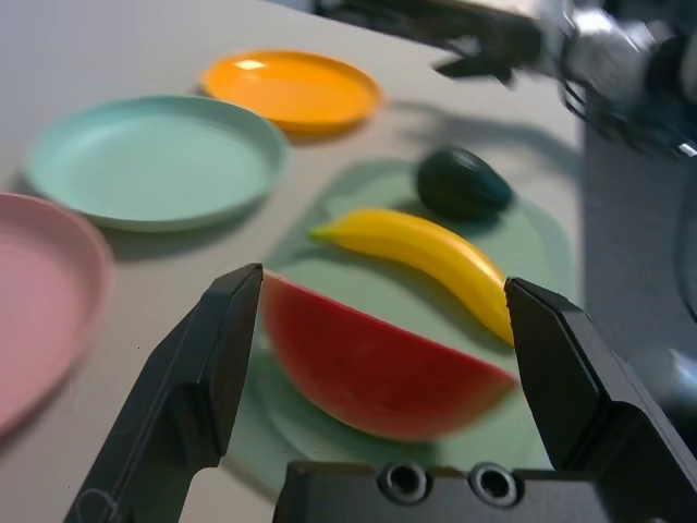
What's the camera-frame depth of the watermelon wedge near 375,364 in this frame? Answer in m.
0.189 m

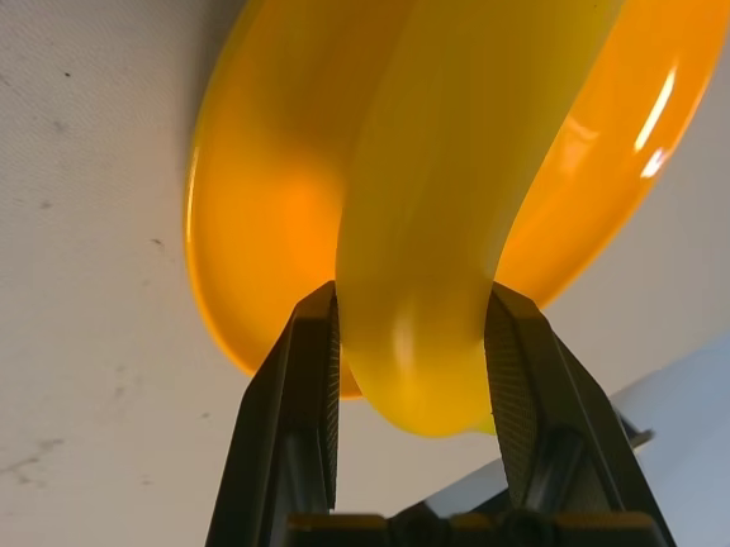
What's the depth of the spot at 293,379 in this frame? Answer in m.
0.089 m

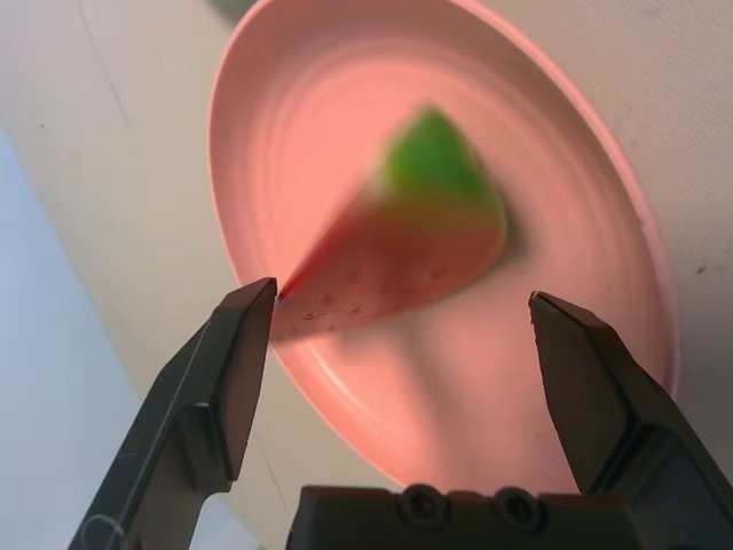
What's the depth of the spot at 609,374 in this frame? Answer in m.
0.086 m

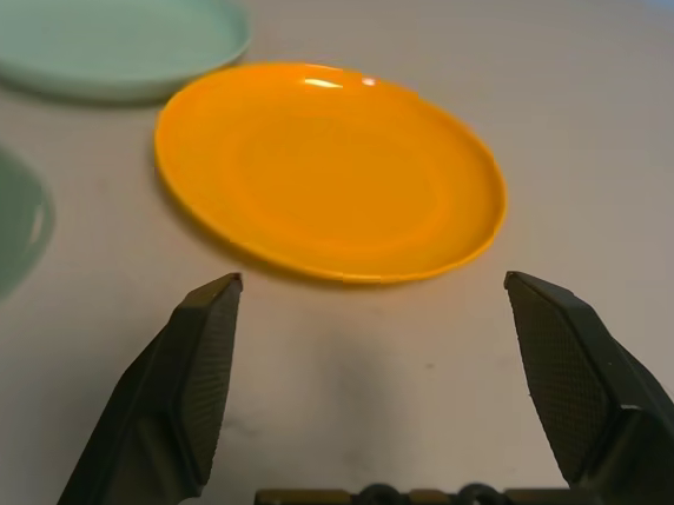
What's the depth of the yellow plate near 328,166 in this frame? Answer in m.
0.270 m

